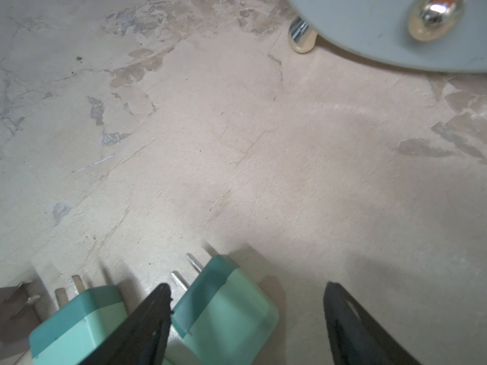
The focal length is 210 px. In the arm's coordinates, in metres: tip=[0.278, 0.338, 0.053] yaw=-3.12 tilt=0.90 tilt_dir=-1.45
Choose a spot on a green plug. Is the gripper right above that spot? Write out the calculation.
Green plug: pixel (225, 312)
Where the gripper would land: (251, 295)
Offset right in the picture ≈ -0.013 m
Offset up in the picture ≈ -0.007 m
Picture right, in the arm's axes = (cos(yaw), sin(yaw)) = (cos(-3.12), sin(-3.12)) = (-1.000, -0.022)
Picture up, in the arm's axes = (-sin(yaw), cos(yaw)) = (0.022, -1.000)
Move = offset right * picture right + offset up * picture up = -0.013 * (-1.000, -0.022) + (-0.007) * (0.022, -1.000) = (0.013, 0.007) m
Target = tip + move = (0.278, 0.338) + (0.013, 0.007) = (0.291, 0.345) m
Distance to move = sqrt(0.013^2 + 0.007^2) = 0.015 m
Lined up (within 0.02 m)? 0.015 < 0.02, so yes
